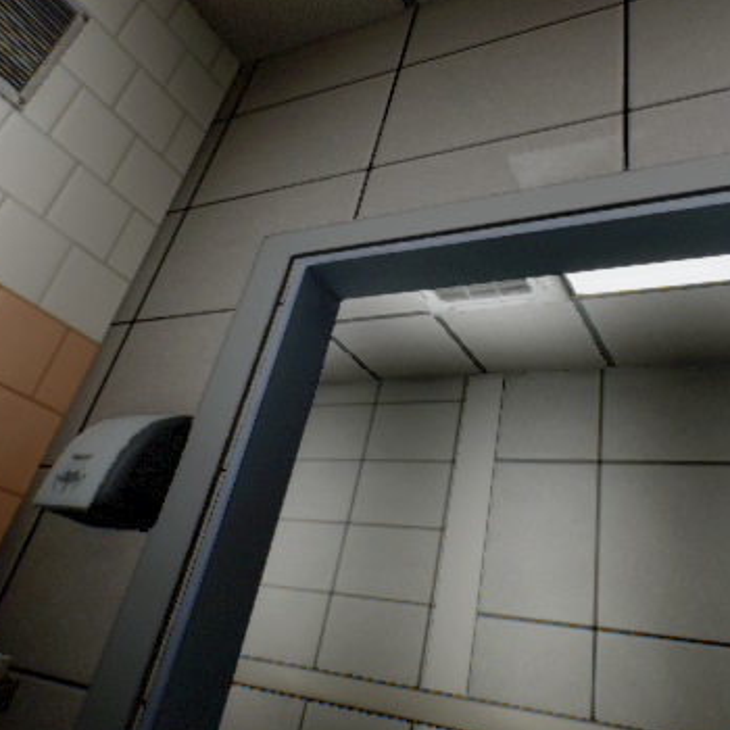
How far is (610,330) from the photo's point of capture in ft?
14.1

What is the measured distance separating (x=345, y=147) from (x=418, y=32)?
0.58m

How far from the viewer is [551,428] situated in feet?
15.9

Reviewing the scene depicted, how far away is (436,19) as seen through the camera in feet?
7.55

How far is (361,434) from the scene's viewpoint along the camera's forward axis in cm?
573

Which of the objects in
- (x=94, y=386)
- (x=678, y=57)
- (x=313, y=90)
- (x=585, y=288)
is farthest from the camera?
(x=585, y=288)

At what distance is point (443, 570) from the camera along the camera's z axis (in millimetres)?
4816

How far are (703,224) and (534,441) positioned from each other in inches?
141

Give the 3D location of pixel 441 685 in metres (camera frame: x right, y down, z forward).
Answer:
(0.51, 1.93, 4.50)

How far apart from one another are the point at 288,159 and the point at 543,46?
97 centimetres

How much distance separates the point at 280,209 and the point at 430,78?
0.68 meters

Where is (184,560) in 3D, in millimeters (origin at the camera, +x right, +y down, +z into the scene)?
(-405, 430, 1703)

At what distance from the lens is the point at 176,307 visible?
2251 mm

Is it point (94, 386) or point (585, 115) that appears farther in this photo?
point (94, 386)

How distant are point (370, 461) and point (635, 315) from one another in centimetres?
246

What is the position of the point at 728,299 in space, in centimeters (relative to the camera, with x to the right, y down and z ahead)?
(214, -39, 370)

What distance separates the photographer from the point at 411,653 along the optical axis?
472 centimetres

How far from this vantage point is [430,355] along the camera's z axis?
523 centimetres

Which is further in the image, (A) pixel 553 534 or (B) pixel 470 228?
(A) pixel 553 534

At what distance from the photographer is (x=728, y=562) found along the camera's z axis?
154 inches

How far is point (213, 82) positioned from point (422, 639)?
3692 millimetres

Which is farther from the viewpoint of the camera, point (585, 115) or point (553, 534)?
point (553, 534)

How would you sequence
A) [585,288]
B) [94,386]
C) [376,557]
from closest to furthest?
[94,386] → [585,288] → [376,557]
